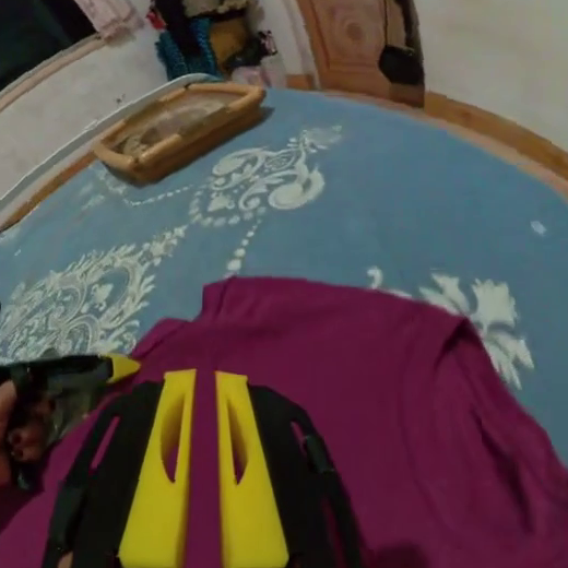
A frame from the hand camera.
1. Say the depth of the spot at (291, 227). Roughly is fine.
60 centimeters
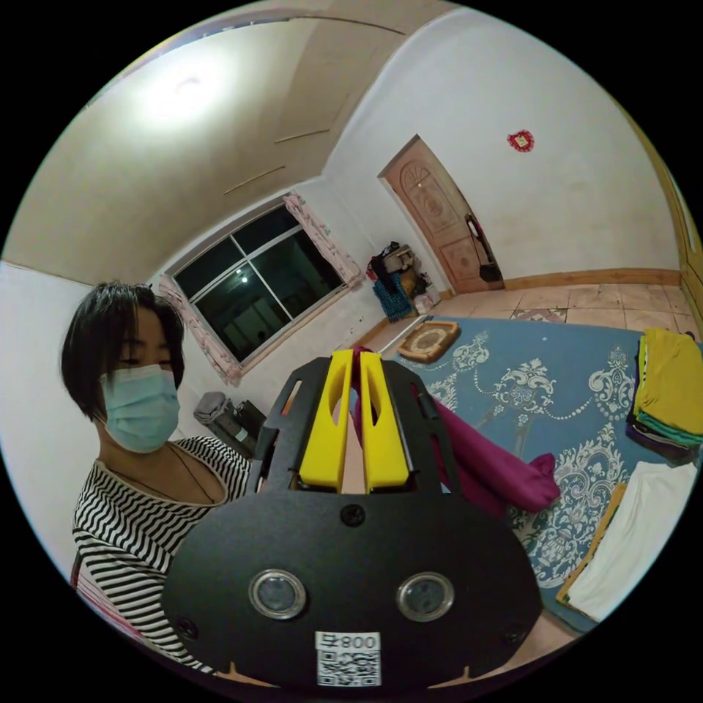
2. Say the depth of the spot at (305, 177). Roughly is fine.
387 centimeters
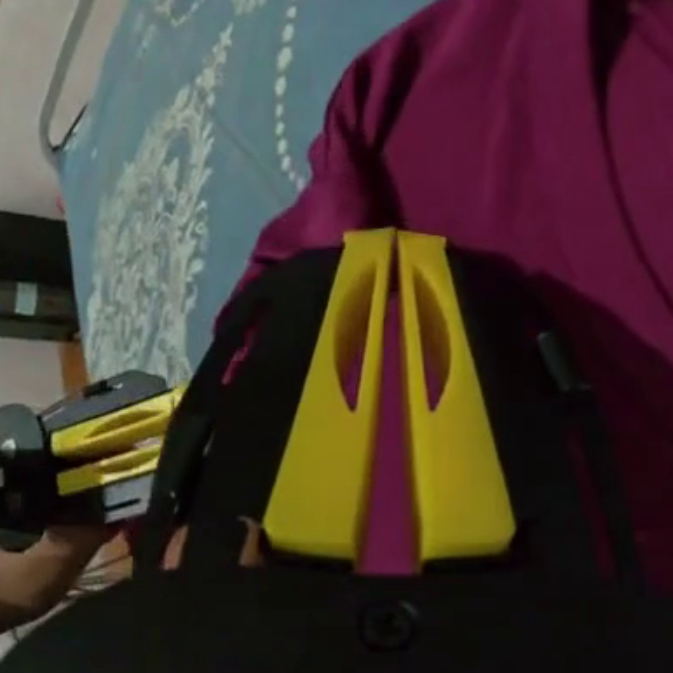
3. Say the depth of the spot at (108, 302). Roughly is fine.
85 centimeters
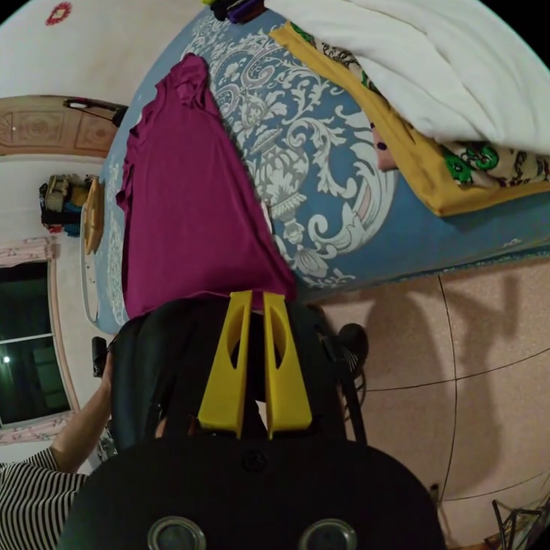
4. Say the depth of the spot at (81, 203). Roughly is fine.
286 centimeters
